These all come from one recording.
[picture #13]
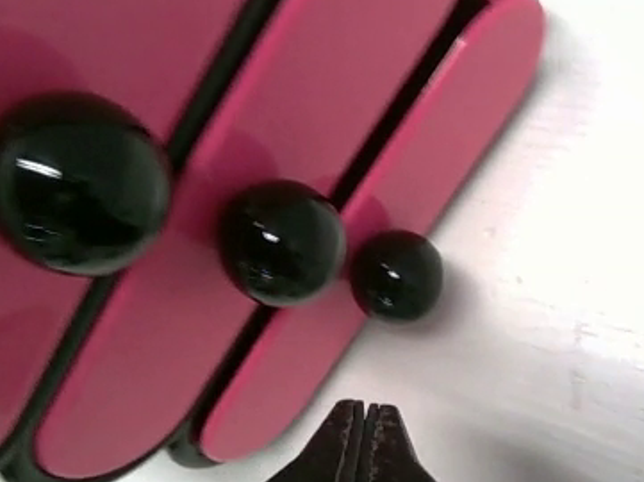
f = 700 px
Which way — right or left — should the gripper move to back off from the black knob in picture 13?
Right.
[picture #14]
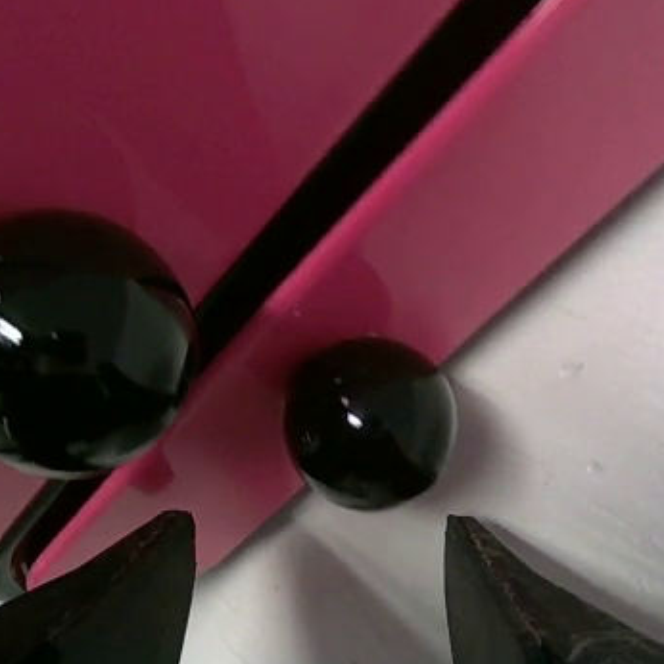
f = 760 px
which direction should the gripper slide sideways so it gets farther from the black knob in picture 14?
Right.
